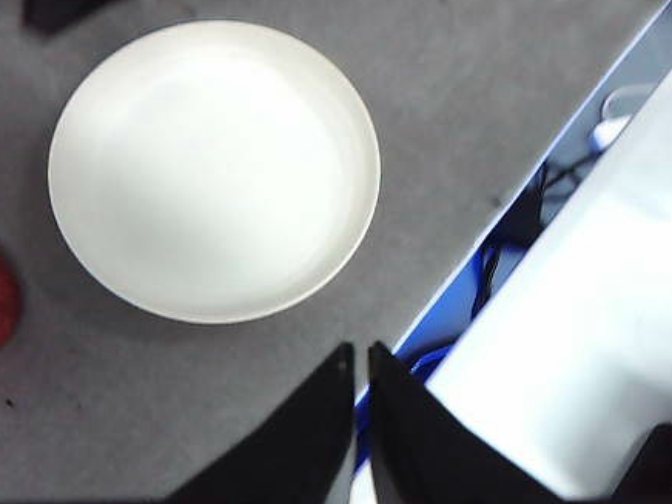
How far is point (168, 450) from me, looking through this camera?
[A] 404 mm [B] 246 mm [C] 663 mm
Answer: A
What's the spatial distance between point (319, 349) and point (125, 182)?
[A] 282 mm [B] 89 mm [C] 159 mm
Answer: C
Can you tell if point (262, 477) is more than 160 mm away from the camera?
[A] Yes [B] No
Answer: B
